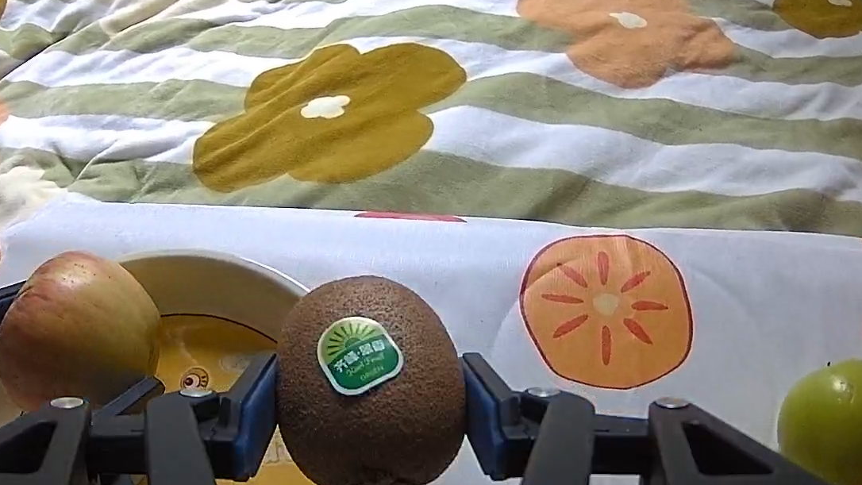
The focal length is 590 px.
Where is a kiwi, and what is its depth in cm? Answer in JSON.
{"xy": [389, 440], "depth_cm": 11.4}
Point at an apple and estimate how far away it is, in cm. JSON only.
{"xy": [839, 418], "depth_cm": 15.5}
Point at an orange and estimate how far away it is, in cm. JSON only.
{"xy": [605, 307], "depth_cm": 24.7}
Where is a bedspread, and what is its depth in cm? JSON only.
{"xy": [570, 53], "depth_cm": 64.2}
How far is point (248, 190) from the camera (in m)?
0.574
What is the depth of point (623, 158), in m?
0.541
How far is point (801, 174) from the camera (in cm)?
48.6
